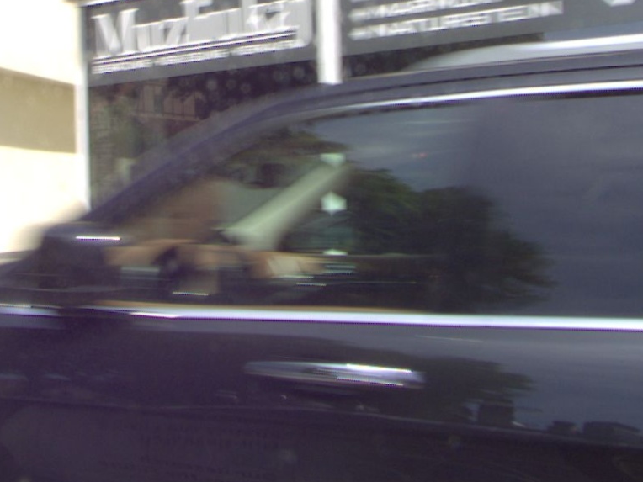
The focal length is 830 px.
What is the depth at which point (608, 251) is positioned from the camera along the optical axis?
5.20 feet

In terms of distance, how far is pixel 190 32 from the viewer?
6.47 metres

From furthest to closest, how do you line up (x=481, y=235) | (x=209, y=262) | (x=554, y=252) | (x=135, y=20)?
(x=135, y=20), (x=209, y=262), (x=554, y=252), (x=481, y=235)

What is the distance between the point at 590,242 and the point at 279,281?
161 cm

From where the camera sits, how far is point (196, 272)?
2.33 m

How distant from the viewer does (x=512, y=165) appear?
5.33ft

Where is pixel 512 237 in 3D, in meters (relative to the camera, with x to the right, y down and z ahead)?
(0.33, -0.01, 1.61)

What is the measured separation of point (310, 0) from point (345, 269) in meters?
3.34

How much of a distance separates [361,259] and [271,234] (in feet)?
1.17

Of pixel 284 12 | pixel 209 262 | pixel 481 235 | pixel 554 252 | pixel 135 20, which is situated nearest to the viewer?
pixel 481 235

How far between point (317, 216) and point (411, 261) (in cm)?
39

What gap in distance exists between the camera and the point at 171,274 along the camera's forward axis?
2352 mm

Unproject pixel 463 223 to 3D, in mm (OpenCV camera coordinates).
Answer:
(255, -34, 1641)

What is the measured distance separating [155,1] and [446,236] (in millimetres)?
5496

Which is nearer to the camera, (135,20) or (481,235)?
(481,235)

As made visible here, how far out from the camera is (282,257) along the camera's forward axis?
3419 mm

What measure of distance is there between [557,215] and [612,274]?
4.60 ft

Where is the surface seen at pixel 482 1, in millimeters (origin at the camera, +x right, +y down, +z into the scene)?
(1036, -1531, 5737)

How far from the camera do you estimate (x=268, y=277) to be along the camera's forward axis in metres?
2.99

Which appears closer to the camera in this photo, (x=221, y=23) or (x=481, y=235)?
(x=481, y=235)

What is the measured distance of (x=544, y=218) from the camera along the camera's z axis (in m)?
1.69

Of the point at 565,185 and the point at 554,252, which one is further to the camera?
the point at 554,252

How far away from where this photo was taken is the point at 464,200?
1.67 m
